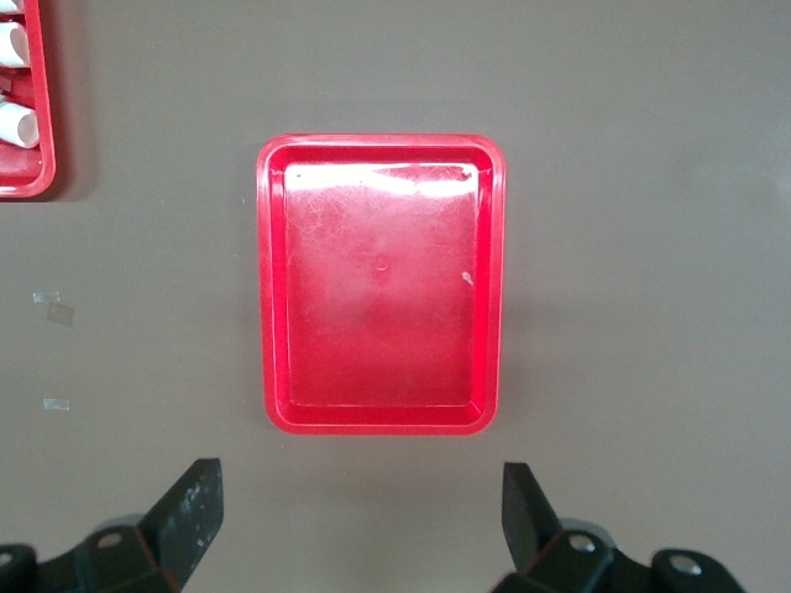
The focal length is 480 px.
distance, fingertips to the red tray seen at (380, 227) - 40.3 cm.
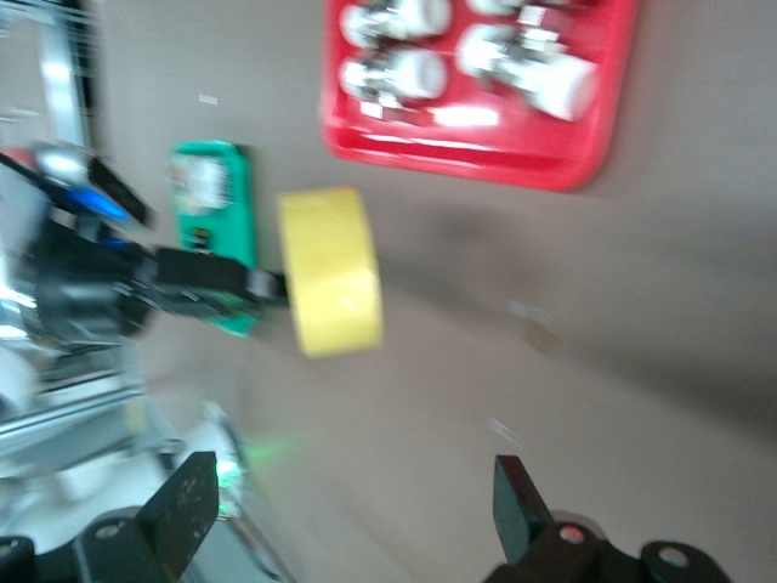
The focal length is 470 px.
distance, fingertips to the tape seen at (333, 278) - 16.0 cm.
